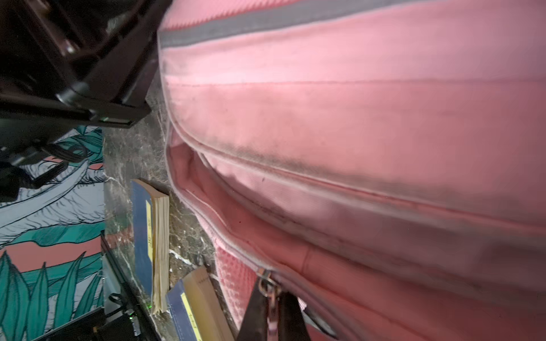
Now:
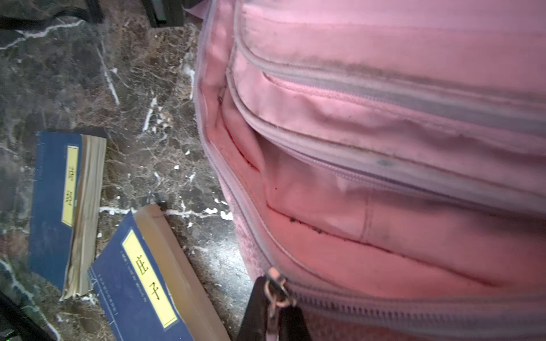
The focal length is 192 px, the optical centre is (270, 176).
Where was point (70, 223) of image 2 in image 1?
[151, 260]
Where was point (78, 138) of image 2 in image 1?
[150, 197]
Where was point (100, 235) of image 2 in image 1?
[171, 270]
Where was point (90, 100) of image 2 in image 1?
[157, 160]
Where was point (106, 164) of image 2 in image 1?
[170, 217]
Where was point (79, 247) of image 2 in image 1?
[158, 280]
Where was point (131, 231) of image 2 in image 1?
[183, 293]
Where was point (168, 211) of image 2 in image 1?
[211, 275]
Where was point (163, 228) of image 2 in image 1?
[206, 291]
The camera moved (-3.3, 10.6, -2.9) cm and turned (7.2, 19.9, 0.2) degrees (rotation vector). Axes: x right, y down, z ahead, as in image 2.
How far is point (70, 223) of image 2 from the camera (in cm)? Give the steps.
In image 1: (151, 260)
Lens distortion: small, but non-square pixels can throw off triangulation
Estimated depth ≈ 23.4 cm
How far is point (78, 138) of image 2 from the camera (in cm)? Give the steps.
In image 1: (150, 197)
Lens distortion: small
With the camera's turn undone = (150, 197) rotated by (-7.2, -19.9, -0.2) degrees = (19, 236)
Disparity in y = 236 − 138 = 98 px
Pixels from centre = 236 − 176 = 60 px
Depth = (focal length × move down − pixels from centre × move ahead) ÷ disparity = (192 × 10.6 − 60 × (-2.9)) ÷ 98 = (2035.2 − (-174)) ÷ 98 = 2209.2 ÷ 98 = 22.5 cm
